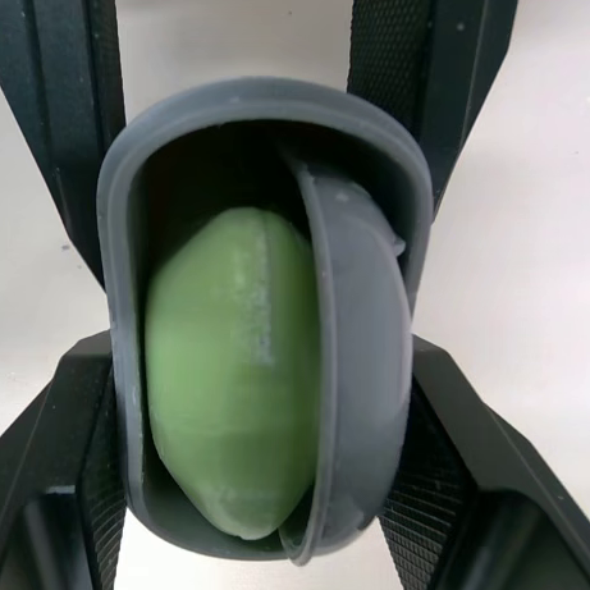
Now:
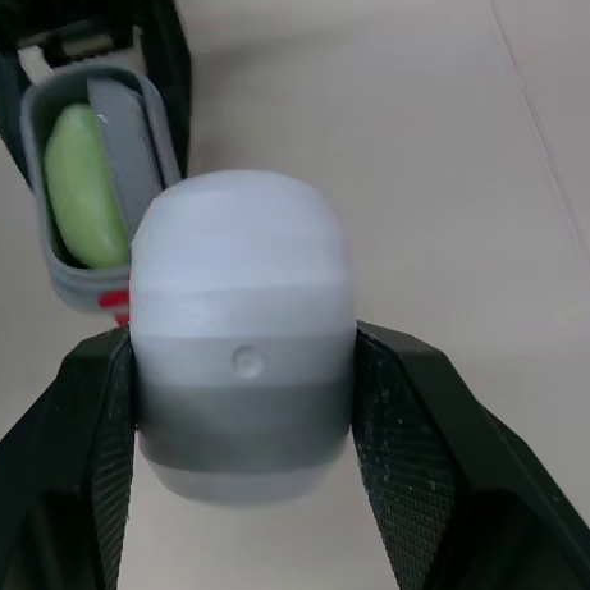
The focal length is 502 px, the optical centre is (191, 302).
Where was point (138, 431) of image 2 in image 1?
on the gripper
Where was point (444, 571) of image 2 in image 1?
on the gripper
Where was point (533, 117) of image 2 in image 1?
out of view
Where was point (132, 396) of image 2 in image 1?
on the gripper
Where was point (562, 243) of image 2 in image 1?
out of view
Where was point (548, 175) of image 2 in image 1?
out of view
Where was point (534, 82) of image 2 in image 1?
out of view
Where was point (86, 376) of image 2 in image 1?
on the gripper
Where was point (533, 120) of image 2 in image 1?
out of view
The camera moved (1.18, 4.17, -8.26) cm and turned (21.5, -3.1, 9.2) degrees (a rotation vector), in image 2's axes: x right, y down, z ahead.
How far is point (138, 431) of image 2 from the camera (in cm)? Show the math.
Match in image 1: it moves with the camera, so can't triangulate
Estimated depth ≈ 9.2 cm
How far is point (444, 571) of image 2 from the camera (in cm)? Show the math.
Match in image 1: it moves with the camera, so can't triangulate
Estimated depth ≈ 6.2 cm
